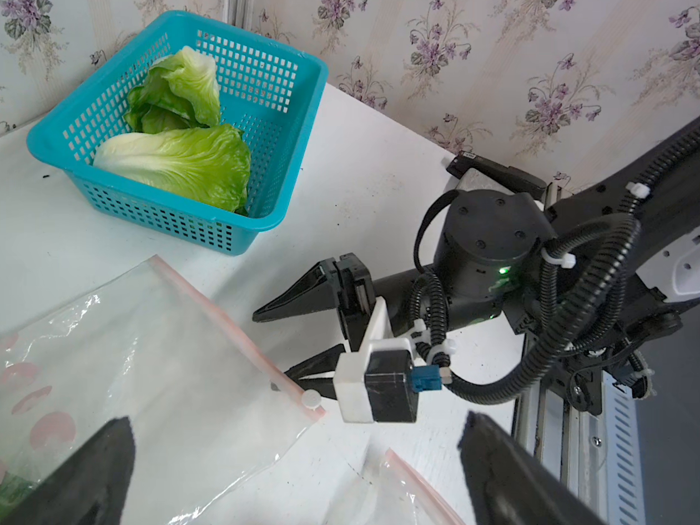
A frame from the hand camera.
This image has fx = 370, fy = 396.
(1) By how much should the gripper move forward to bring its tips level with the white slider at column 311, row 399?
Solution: approx. 0.159 m
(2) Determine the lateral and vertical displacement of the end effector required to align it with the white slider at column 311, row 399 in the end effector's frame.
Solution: 0.009 m to the right; 0.182 m down
